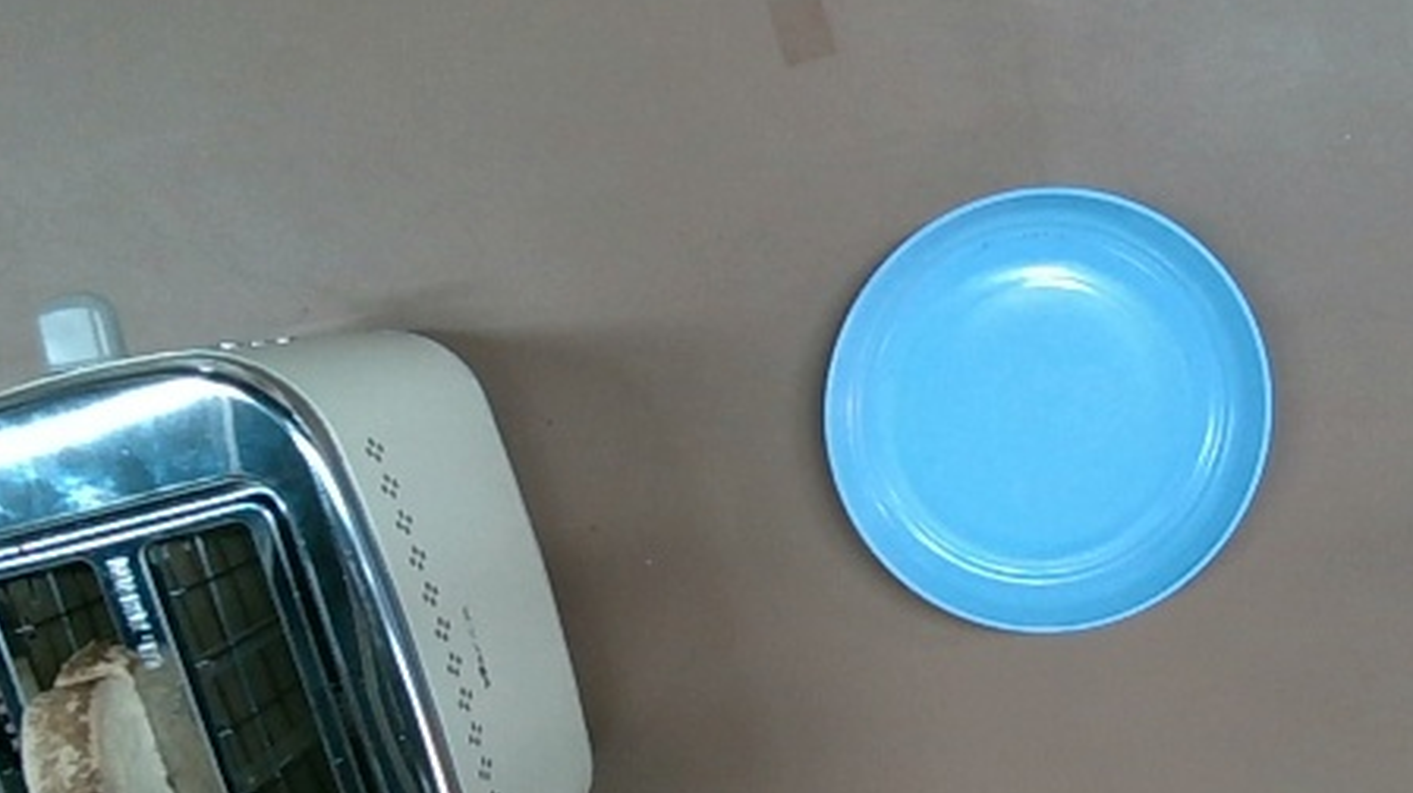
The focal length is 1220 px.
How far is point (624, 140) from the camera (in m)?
0.541
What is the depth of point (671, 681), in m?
0.583
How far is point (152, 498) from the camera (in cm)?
37.9
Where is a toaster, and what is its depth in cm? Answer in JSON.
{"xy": [281, 514], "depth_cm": 38.3}
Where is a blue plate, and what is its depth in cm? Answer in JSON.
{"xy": [1049, 369], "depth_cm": 55.3}
